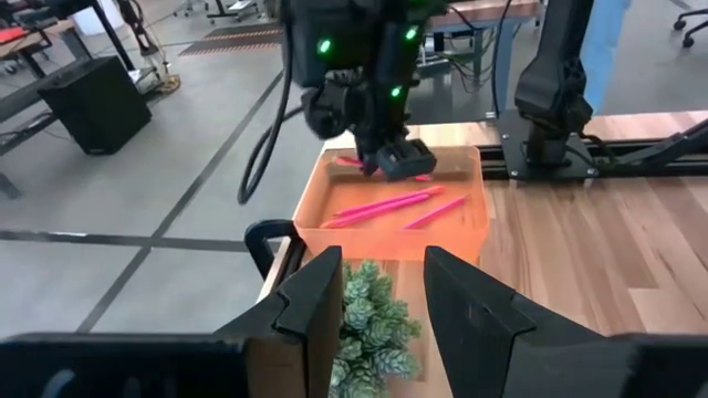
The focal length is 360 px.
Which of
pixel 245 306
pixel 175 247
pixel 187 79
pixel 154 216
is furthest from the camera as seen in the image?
pixel 187 79

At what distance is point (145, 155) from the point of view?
2849 mm

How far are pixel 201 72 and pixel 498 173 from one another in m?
4.357

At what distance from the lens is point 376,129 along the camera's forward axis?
0.376 m

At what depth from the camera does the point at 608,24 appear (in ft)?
5.340

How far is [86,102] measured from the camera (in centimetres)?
271.8

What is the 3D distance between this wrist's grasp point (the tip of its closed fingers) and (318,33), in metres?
0.238

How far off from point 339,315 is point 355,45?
0.879 ft

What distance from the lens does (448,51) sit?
2573 mm

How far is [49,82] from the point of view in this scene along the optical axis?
9.007 feet

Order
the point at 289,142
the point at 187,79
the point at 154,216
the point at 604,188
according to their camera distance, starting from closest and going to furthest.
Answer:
the point at 604,188, the point at 154,216, the point at 289,142, the point at 187,79

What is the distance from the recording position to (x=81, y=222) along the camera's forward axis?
2.267 meters

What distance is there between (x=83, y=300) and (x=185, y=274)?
1.682 feet

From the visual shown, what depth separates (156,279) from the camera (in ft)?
5.799

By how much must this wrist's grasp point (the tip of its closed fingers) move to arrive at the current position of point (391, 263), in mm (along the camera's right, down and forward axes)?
(38, 66, 389)

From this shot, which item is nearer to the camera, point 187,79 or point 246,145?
point 246,145

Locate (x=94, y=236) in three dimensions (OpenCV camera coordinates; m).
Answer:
(-1.575, 0.204, 2.137)

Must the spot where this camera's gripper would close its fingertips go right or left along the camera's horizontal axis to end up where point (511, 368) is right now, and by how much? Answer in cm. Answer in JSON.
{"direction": "right", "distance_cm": 1.6}

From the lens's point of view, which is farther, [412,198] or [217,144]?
[217,144]

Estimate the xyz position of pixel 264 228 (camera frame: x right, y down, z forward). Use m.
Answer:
(-0.136, 0.039, 0.533)

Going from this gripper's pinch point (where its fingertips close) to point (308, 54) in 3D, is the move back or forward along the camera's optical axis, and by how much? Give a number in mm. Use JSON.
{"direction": "forward", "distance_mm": 185}

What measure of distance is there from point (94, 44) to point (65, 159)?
1810mm

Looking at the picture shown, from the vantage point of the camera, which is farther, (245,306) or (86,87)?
(86,87)

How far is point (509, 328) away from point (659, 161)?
631mm

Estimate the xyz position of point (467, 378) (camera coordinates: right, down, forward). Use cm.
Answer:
(2.4, 3.8, 7.7)

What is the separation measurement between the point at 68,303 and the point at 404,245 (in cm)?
200.5

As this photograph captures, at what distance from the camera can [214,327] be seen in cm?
149.4
